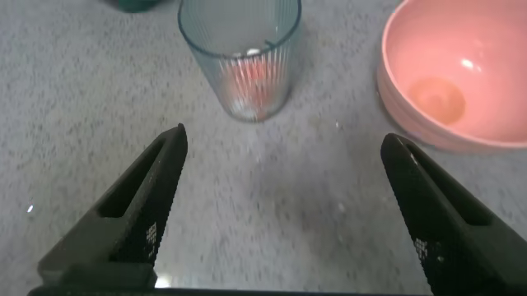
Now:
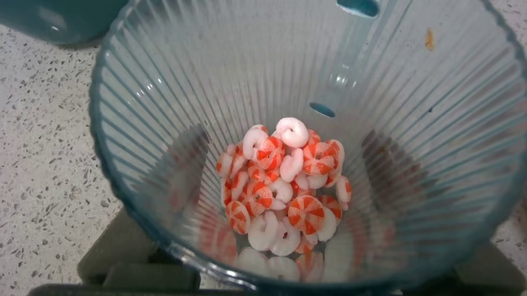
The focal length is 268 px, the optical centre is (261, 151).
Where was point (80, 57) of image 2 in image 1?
[137, 17]
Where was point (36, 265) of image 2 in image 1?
[132, 121]
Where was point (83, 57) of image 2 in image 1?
[139, 17]
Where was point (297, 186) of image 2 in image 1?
[259, 74]
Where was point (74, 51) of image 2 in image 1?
[133, 14]
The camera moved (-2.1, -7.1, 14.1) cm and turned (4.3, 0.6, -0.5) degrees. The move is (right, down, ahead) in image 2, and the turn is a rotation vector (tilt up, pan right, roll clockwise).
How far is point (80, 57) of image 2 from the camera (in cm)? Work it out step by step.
In image 1: (137, 17)
Lens distortion: small
Without the rotation = (137, 17) rotated by (-4.3, -0.6, 0.5) degrees = (139, 40)
Disparity in x = 139 − 80 = 59 px
Pixels from centre = 139 − 261 = -122 px
Depth = (focal length × move right − pixels from centre × move ahead) ÷ disparity = (268 × (-2.1) − (-122) × 14.1) ÷ 59 = (-562.8 − (-1720.2)) ÷ 59 = 1157.4 ÷ 59 = 19.6 cm
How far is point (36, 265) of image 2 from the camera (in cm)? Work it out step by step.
In image 1: (132, 121)
Lens distortion: small
Without the rotation = (132, 121) rotated by (-4.3, -0.6, 0.5) degrees = (129, 140)
Disparity in y = 140 − 265 = -125 px
Pixels from centre = 140 − 151 = -11 px
Depth = (focal length × move down − pixels from centre × move ahead) ÷ disparity = (268 × (-7.1) − (-11) × 14.1) ÷ (-125) = (-1902.8 − (-155.1)) ÷ (-125) = -1747.7 ÷ (-125) = 14.0 cm
